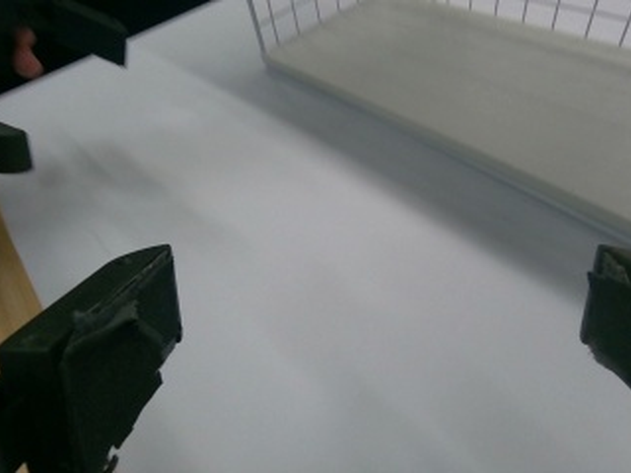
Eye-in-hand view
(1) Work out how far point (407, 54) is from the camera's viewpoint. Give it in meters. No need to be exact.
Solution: 0.33m, roughly.
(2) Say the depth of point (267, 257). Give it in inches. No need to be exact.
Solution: I'd estimate 10in.
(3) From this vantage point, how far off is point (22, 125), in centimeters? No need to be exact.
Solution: Estimated at 39cm.
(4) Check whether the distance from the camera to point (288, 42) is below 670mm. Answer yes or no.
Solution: Yes.
